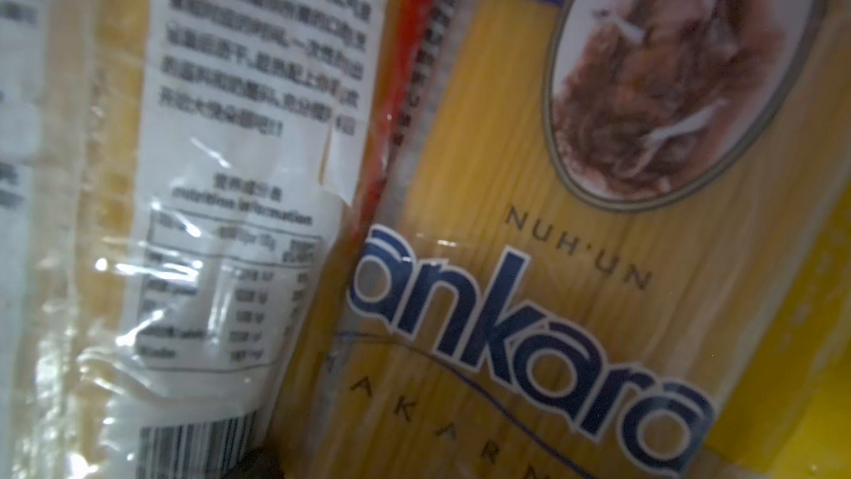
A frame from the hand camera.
I need to know whether the blue-and-yellow Ankara pack at (x=522, y=311) is less than 5 inches from the hand's fingertips.
Answer: Yep
